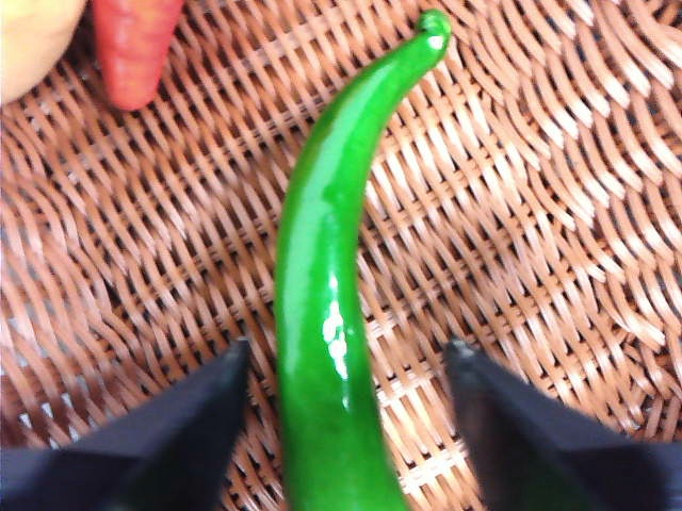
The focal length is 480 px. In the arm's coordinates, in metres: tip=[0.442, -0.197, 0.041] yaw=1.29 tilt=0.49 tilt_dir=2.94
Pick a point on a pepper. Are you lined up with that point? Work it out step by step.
Pepper: at (325, 320)
Spot straight below the gripper: (348, 353)
Gap right in the image ≈ -0.006 m
Gap up in the image ≈ 0.009 m
Image right, in the arm's axes = (cos(yaw), sin(yaw)) = (cos(1.29), sin(1.29)) = (0.277, 0.961)
Image up, in the arm's axes = (-sin(yaw), cos(yaw)) = (-0.961, 0.277)
Move = gap right * image right + gap up * image up = -0.006 * (0.277, 0.961) + 0.009 * (-0.961, 0.277) = (-0.010, -0.003) m
Goal = tip + move = (0.442, -0.197) + (-0.010, -0.003) = (0.432, -0.200) m
Distance to move = sqrt((-0.010)^2 + (-0.003)^2) = 0.010 m
Lined up (within 0.02 m)? 0.010 < 0.02, so yes
